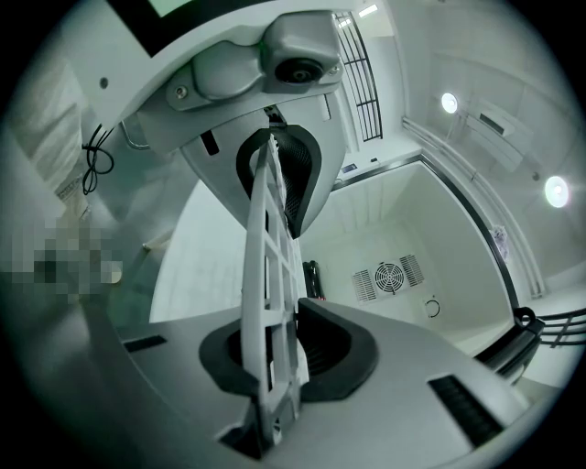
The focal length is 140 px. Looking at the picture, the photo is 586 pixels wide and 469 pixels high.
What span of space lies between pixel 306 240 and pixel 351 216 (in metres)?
0.159

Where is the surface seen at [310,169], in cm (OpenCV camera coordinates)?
(1.3, -4.5, 9.2)

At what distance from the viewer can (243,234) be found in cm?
30.9

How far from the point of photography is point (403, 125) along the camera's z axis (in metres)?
3.231

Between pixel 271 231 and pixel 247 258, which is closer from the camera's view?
pixel 247 258

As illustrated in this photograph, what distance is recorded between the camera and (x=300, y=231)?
124mm

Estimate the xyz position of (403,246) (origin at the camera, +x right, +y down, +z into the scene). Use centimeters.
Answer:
(33.5, 4.1, 35.0)

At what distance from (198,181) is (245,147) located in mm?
248

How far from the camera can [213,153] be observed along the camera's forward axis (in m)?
0.064

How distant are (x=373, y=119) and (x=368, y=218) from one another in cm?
499.7

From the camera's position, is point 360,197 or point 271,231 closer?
point 271,231

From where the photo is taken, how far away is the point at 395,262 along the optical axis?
13.43 inches

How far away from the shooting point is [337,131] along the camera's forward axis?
0.254 ft

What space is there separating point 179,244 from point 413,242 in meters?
0.563

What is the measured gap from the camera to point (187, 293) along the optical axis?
0.521 ft

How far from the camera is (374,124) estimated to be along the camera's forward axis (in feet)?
10.810

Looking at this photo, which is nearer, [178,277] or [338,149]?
[338,149]

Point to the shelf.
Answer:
[273, 296]
